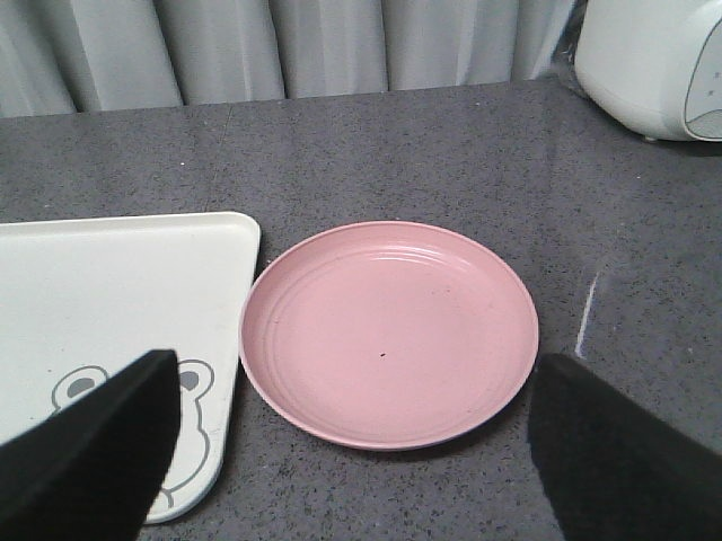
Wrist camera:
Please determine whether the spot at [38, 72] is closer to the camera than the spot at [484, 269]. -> No
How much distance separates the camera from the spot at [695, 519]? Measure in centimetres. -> 6.8 centimetres
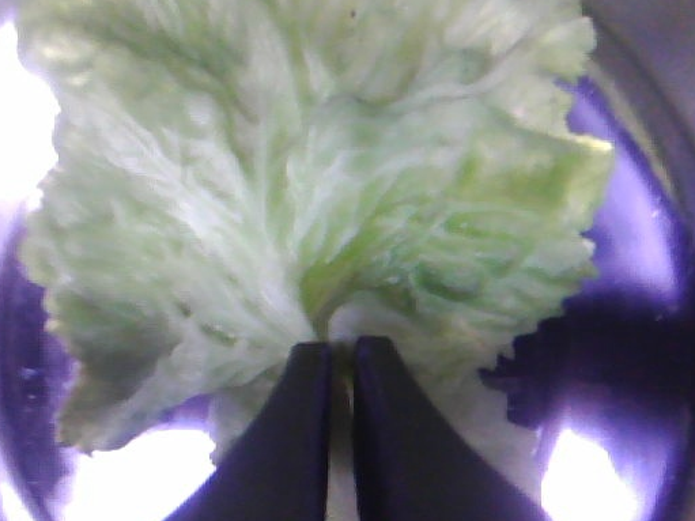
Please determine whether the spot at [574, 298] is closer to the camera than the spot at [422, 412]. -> No
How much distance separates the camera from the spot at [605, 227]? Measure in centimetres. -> 14.0 centimetres
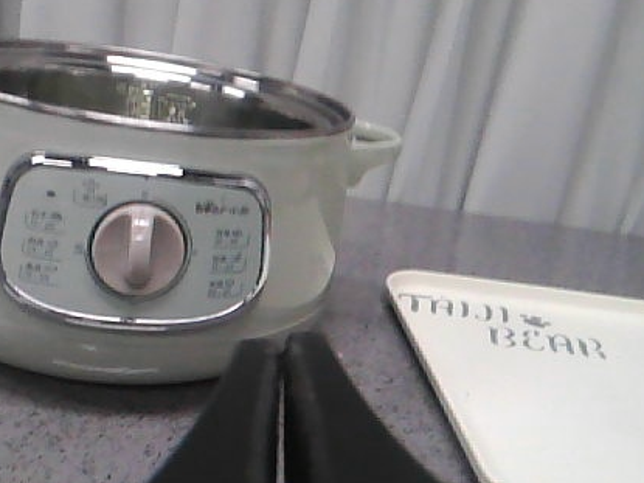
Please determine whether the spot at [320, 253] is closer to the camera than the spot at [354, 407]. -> No
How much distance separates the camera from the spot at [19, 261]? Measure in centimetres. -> 31.7 centimetres
